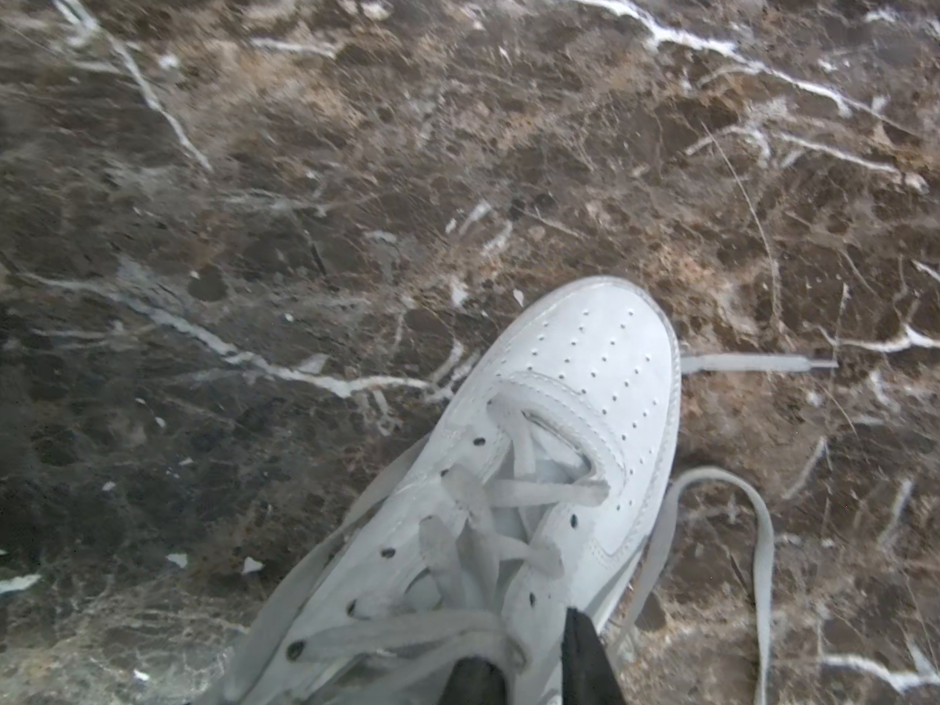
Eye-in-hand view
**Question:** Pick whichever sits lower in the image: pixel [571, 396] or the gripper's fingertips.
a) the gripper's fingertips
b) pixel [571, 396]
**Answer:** a

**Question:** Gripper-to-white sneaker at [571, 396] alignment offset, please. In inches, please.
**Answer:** 0.5 inches right / 0.7 inches up

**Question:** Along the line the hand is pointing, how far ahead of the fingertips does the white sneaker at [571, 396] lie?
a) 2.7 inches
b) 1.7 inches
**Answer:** a

